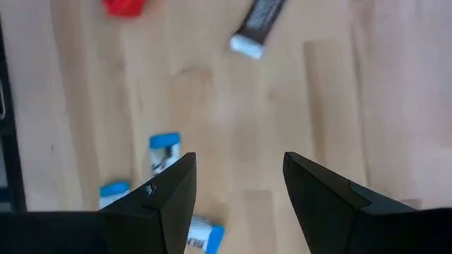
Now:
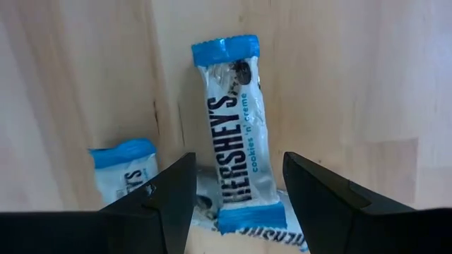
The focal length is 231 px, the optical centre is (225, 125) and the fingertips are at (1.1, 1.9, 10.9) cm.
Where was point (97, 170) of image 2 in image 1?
[101, 197]
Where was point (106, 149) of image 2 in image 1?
[106, 186]
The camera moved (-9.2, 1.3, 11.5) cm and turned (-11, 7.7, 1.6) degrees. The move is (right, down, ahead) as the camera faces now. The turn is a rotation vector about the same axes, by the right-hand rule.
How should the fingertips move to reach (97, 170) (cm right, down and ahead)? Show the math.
In image 1: (101, 197)
Lens distortion: small, but there's too little parallax to triangulate reliably
Depth ≈ 11.3 cm
Right of the camera = (x − centre x) × depth ÷ focal length = (97 − 225) × 11.3 ÷ 231 = -6.3 cm
Down from the camera = (y − centre y) × depth ÷ focal length = (170 − 125) × 11.3 ÷ 231 = 2.2 cm
From the fingertips = (right, down, depth) − fingertips = (-6.3, 2.2, 11.3) − (1.1, 1.9, 10.9) = (-7.4, 0.3, 0.4) cm
Between the fingers? no
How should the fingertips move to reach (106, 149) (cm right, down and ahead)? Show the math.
In image 1: (106, 186)
Lens distortion: small, but there's too little parallax to triangulate reliably
Depth ≈ 11.3 cm
Right of the camera = (x − centre x) × depth ÷ focal length = (106 − 225) × 11.3 ÷ 231 = -5.8 cm
Down from the camera = (y − centre y) × depth ÷ focal length = (149 − 125) × 11.3 ÷ 231 = 1.2 cm
From the fingertips = (right, down, depth) − fingertips = (-5.8, 1.2, 11.3) − (1.1, 1.9, 10.9) = (-6.9, -0.7, 0.4) cm
Between the fingers? no
